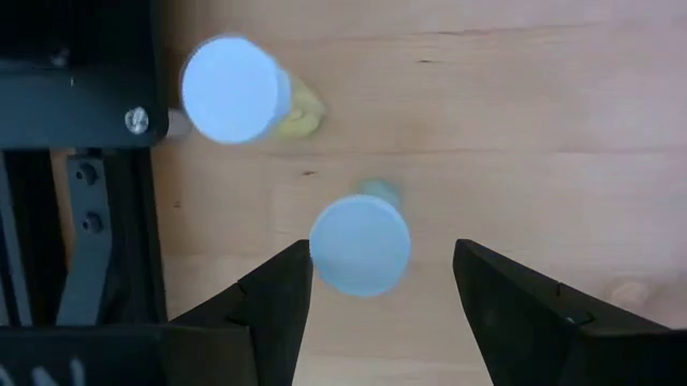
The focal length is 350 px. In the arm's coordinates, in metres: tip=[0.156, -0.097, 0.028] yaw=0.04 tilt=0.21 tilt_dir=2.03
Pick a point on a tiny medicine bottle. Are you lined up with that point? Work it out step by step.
Tiny medicine bottle: at (360, 243)
Going straight down, the gripper lands at: (378, 256)
Offset right in the picture ≈ -0.005 m
Offset up in the picture ≈ 0.010 m
Picture right, in the arm's axes = (cos(yaw), sin(yaw)) = (cos(0.04), sin(0.04)) = (0.999, 0.040)
Picture up, in the arm's axes = (-sin(yaw), cos(yaw)) = (-0.040, 0.999)
Move = offset right × picture right + offset up × picture up = -0.005 × (0.999, 0.040) + 0.010 × (-0.040, 0.999) = (-0.005, 0.010) m
Goal = tip + move = (0.156, -0.097) + (-0.005, 0.010) = (0.151, -0.087) m
Distance to move = √((-0.005)² + 0.010²) = 0.011 m
Lined up (within 0.02 m)? 0.011 < 0.02, so yes
